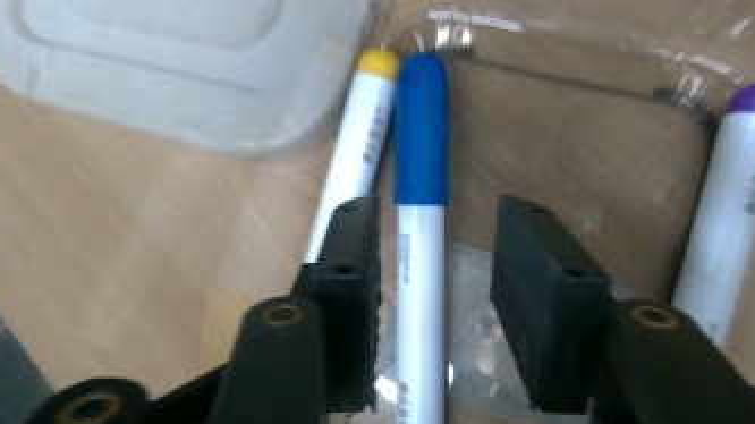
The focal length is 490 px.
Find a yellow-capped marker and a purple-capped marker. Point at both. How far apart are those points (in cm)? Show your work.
Yellow-capped marker: at (357, 148), depth ≈ 15.8 cm
Purple-capped marker: at (742, 200), depth ≈ 13.1 cm
Offset across the image ≈ 10.6 cm
Depth offset = 15.8 - 13.1 = 2.7 cm
Straight-line distance = √(offset across the image² + depth offset²) = √(10.6² + 2.7²) = 10.9 cm
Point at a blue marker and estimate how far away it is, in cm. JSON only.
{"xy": [420, 273], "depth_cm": 15.3}
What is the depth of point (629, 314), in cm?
7.4
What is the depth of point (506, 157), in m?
0.163
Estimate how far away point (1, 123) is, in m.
0.213
